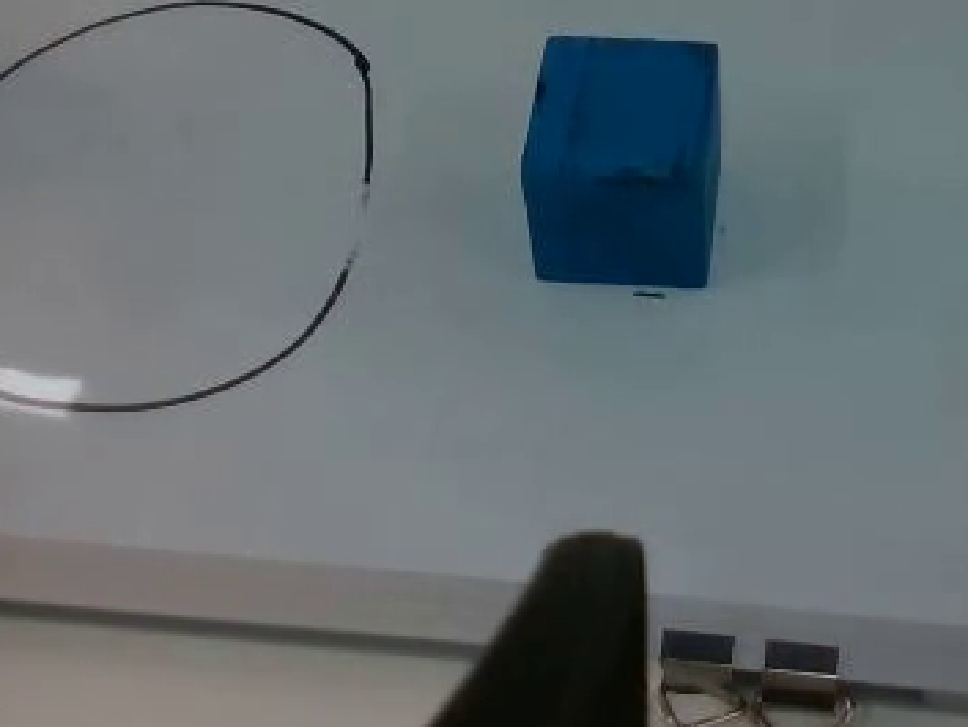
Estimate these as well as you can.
depth of the blue cube located at (623, 160) -> It's about 44.2 cm away.
the blue cube located at (623, 160), width -> Something like 5.4 cm.
